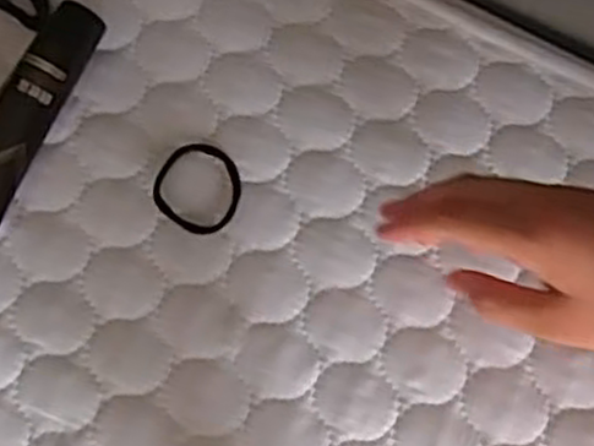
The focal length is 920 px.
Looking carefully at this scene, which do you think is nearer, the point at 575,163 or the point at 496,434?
the point at 496,434

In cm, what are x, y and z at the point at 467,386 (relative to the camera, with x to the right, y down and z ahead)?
(8.4, 8.0, 45.1)

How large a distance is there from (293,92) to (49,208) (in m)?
0.143

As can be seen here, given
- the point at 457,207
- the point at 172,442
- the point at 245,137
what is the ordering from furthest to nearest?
the point at 245,137 → the point at 172,442 → the point at 457,207

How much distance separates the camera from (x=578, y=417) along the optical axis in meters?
0.446

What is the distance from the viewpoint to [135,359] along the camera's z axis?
0.453 m

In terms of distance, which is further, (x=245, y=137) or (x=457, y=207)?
(x=245, y=137)

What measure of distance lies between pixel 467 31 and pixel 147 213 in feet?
0.664

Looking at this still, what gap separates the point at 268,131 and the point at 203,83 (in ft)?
0.149

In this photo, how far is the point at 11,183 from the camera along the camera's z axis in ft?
1.563

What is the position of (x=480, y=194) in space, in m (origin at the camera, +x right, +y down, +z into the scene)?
(0.079, -0.012, 0.397)

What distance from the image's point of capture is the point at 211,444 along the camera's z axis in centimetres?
44.0

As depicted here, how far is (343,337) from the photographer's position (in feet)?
1.500

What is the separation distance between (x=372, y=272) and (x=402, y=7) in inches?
6.04

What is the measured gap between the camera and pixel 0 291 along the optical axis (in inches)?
18.30

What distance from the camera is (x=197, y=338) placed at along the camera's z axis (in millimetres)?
456

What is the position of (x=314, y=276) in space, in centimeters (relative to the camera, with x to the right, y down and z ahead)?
(0.9, 2.7, 46.6)

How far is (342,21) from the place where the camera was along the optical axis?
1.674ft

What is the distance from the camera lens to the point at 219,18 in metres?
0.514

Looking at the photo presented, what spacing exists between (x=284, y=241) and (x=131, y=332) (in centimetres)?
9.0

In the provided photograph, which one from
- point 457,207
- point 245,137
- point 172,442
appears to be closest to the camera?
point 457,207

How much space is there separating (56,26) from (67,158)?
0.069m
